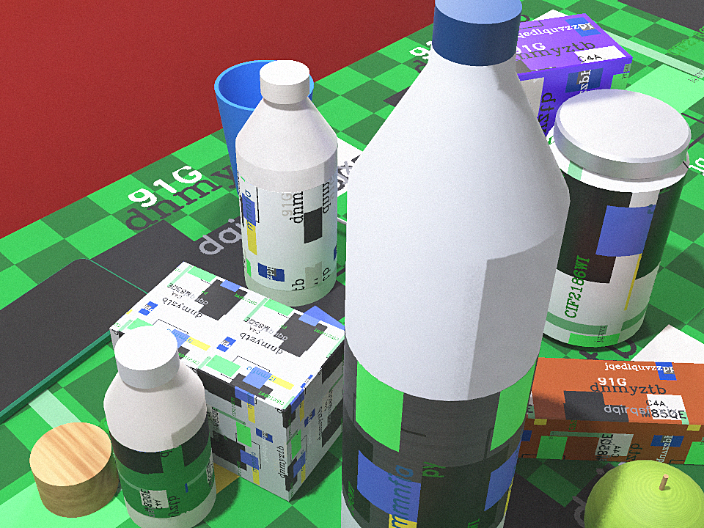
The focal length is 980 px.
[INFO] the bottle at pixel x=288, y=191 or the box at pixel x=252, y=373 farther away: The bottle.
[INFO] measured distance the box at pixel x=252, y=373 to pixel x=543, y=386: 17 cm.
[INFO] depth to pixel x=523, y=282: 37 cm.
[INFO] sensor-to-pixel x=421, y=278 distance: 37 cm.
